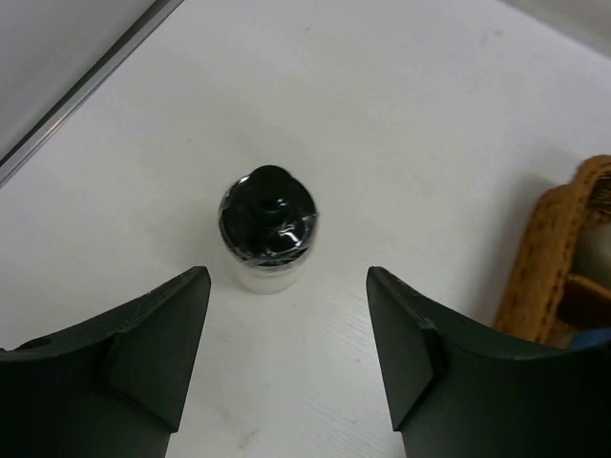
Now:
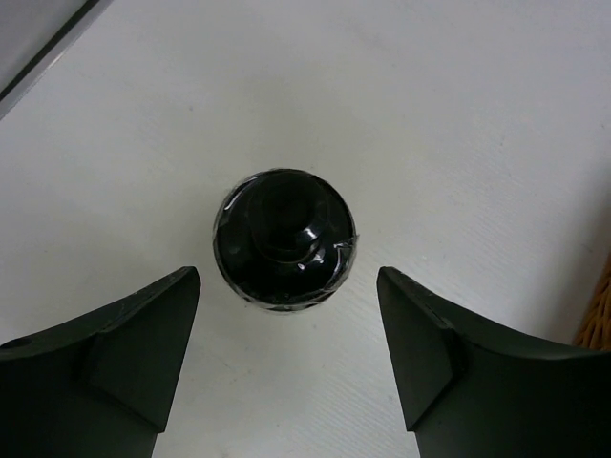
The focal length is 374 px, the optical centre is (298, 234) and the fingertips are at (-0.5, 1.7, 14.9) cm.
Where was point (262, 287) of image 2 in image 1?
[254, 248]
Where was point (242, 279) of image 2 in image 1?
[240, 243]
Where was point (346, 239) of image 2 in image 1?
[310, 214]
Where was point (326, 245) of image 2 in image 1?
[296, 219]
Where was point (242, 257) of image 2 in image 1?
[241, 228]
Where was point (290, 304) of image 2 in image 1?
[274, 259]
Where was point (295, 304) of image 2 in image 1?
[278, 259]
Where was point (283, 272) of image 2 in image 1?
[268, 235]
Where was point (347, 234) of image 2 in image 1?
[311, 211]
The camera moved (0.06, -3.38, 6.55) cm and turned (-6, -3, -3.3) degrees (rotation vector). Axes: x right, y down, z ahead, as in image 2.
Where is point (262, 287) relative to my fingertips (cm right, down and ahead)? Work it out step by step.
Match in image 1: (254, 248)
Lens distortion: small
Without the rotation = (254, 248) rotated by (6, 3, 3.3) degrees = (274, 207)
Shift in y = 207 - 287 = -80 px
Pixels from centre = 207 - 234 = -27 px
Depth = (focal length * move down - pixels from centre * move ahead) / shift = (374 * (-3.38) - (-27) * 6.55) / (-80) = (-1264.12 - (-176.85)) / (-80) = -1087.27 / (-80) = 13.6 cm
Right of the camera = (x - centre x) * depth / focal length = (262 - 298) * 13.6 / 374 = -1.3 cm
Down from the camera = (y - centre y) * depth / focal length = (287 - 234) * 13.6 / 374 = 1.9 cm
From the fingertips = (right, down, depth) - fingertips = (-1.3, 1.9, 13.6) - (-0.5, 1.7, 14.9) = (-0.8, 0.2, -1.3) cm
Would closing now pinch that exact spot? yes
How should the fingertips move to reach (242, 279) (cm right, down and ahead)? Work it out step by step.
Match in image 1: (240, 243)
Lens distortion: small
Without the rotation = (240, 243) rotated by (6, 3, 3.3) degrees = (260, 201)
Shift in y = 201 - 279 = -78 px
Pixels from centre = 201 - 234 = -33 px
Depth = (focal length * move down - pixels from centre * move ahead) / shift = (374 * (-3.38) - (-33) * 6.55) / (-78) = (-1264.12 - (-216.15)) / (-78) = -1047.97 / (-78) = 13.4 cm
Right of the camera = (x - centre x) * depth / focal length = (242 - 298) * 13.4 / 374 = -2.0 cm
Down from the camera = (y - centre y) * depth / focal length = (279 - 234) * 13.4 / 374 = 1.6 cm
From the fingertips = (right, down, depth) - fingertips = (-2.0, 1.6, 13.4) - (-0.5, 1.7, 14.9) = (-1.5, -0.1, -1.5) cm
Would closing now pinch that exact spot? maybe
